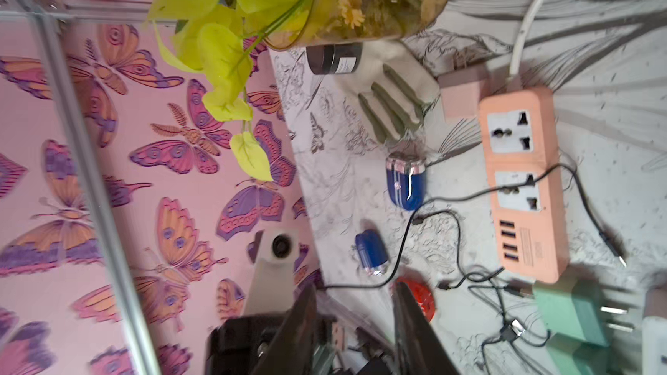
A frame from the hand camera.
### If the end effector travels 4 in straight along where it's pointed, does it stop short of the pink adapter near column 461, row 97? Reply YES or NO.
YES

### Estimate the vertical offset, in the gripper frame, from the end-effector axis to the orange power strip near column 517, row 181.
down by 1.4 in

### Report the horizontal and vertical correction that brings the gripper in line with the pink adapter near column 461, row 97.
right by 4.1 in, up by 0.7 in

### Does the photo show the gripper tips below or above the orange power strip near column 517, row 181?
below

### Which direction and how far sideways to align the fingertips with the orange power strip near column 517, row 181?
right by 5.6 in

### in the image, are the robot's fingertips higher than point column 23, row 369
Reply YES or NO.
YES

